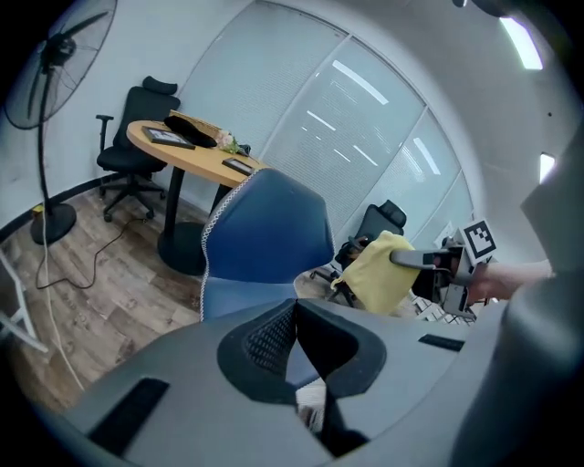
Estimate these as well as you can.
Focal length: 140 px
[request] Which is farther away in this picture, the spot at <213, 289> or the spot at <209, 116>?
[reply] The spot at <209, 116>.
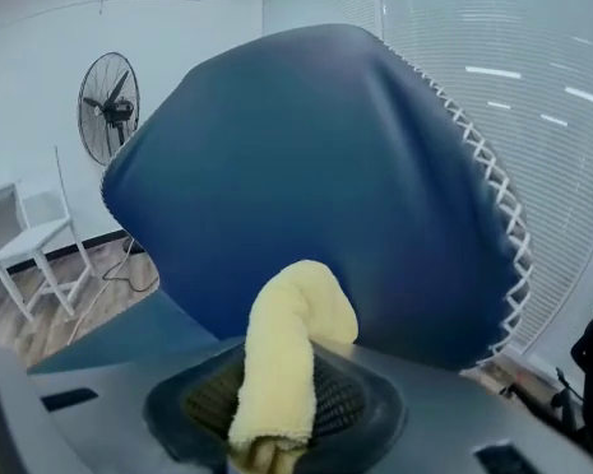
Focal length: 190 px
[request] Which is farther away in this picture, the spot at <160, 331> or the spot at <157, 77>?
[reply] The spot at <157, 77>.
